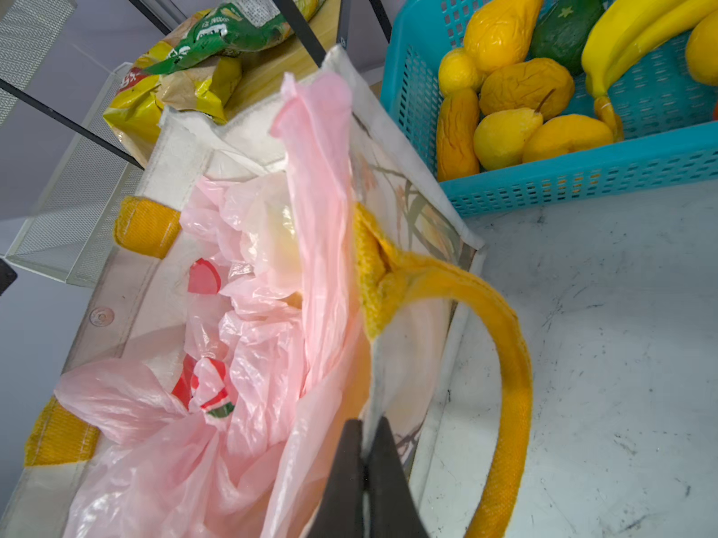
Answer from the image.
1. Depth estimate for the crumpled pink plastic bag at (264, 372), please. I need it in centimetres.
roughly 17.3 centimetres
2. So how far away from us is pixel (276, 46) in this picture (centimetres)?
roughly 31.2 centimetres
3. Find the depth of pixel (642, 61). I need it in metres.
roughly 0.281 metres
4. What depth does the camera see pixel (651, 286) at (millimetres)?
roughly 236 millimetres
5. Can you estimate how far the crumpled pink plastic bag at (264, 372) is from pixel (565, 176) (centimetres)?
roughly 22.5 centimetres
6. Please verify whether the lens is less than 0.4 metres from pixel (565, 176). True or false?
true
